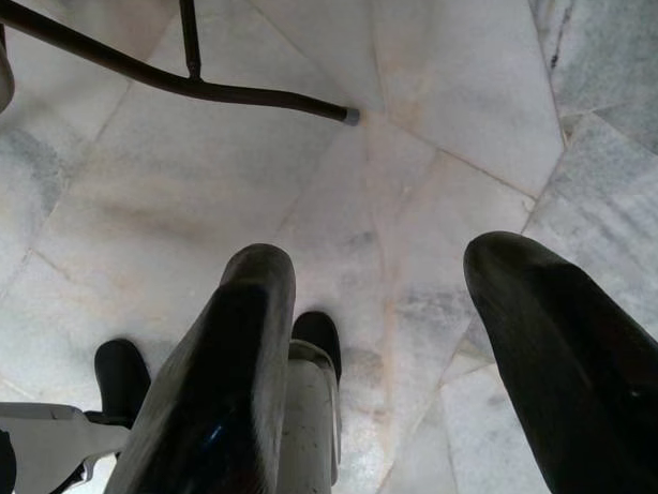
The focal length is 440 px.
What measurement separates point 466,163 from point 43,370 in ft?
2.322

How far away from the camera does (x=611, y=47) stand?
66.4 centimetres

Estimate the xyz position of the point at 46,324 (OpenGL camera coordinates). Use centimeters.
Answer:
(-42.5, -11.6, -65.8)

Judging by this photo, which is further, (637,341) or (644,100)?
(644,100)

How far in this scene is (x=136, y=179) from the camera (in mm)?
666

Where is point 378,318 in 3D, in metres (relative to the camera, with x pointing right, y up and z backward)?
(0.074, -0.105, -0.638)

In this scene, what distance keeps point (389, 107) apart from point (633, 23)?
406 millimetres

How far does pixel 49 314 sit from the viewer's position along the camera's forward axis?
25.92 inches

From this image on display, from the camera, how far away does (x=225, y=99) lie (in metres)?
0.533

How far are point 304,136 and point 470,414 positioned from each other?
1.565 ft

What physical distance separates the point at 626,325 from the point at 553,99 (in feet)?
2.323

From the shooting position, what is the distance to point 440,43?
0.667 meters

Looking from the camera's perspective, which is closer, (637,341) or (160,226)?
(637,341)

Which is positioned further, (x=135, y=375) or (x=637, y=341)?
(x=135, y=375)

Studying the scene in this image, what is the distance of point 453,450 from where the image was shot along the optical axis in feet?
2.049

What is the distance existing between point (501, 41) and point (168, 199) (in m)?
0.569

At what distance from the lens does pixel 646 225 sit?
64.2 centimetres

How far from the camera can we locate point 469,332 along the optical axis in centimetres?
63.2

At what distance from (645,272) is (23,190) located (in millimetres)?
954

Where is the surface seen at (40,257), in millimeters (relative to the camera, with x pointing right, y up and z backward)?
(-440, -16, -665)

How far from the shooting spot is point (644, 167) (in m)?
0.648
